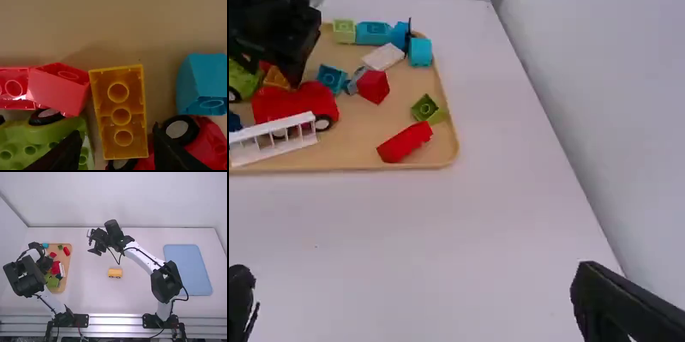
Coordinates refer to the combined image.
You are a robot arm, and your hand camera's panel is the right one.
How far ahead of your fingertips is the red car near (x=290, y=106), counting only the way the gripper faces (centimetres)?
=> Looks like 30.9 centimeters.
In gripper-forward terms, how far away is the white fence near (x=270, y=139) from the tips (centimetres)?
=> Around 26.9 centimeters to go.
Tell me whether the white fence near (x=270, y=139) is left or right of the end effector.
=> Left!
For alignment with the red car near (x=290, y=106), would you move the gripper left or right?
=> I'd say left.
